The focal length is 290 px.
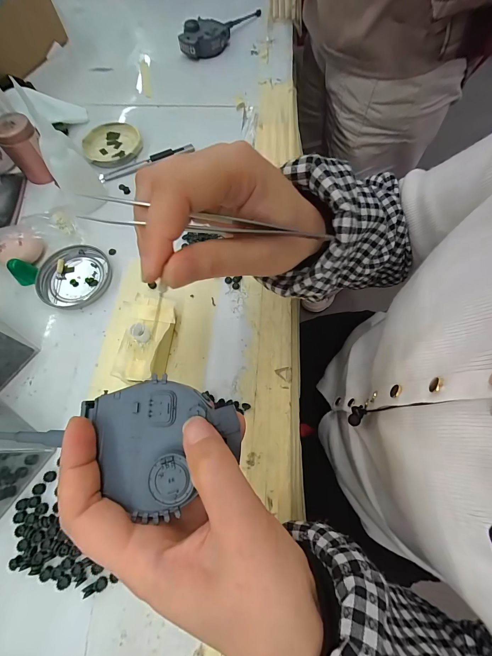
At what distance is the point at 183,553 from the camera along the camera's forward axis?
12.3 centimetres

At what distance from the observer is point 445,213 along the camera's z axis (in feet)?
0.796

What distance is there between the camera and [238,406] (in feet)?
0.878

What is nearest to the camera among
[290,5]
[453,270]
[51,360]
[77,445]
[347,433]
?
[77,445]

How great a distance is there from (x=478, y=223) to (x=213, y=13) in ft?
3.393

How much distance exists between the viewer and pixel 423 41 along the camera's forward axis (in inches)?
16.35

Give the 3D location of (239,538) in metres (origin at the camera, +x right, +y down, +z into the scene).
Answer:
(-0.002, 0.084, 0.114)

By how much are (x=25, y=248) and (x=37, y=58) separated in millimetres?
437

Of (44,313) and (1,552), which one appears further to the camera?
(44,313)

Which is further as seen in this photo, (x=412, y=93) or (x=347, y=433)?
(x=412, y=93)

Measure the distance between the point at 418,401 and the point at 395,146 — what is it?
57.4 cm

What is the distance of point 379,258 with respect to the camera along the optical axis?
0.269 m

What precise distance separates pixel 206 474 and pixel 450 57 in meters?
0.642

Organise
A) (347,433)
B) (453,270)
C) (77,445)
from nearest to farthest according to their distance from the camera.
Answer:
1. (77,445)
2. (453,270)
3. (347,433)

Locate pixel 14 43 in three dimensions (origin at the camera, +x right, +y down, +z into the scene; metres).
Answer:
(-0.379, -0.466, 0.469)

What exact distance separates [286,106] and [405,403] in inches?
17.84

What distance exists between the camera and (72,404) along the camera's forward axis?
0.897 ft

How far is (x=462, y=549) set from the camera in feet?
0.517

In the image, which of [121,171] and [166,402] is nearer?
[166,402]

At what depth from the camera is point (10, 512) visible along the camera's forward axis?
23.6 cm

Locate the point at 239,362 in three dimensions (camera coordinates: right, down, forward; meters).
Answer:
(-0.006, 0.034, 0.285)

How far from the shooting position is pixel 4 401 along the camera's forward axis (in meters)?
0.276

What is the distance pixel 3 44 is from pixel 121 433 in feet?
2.249
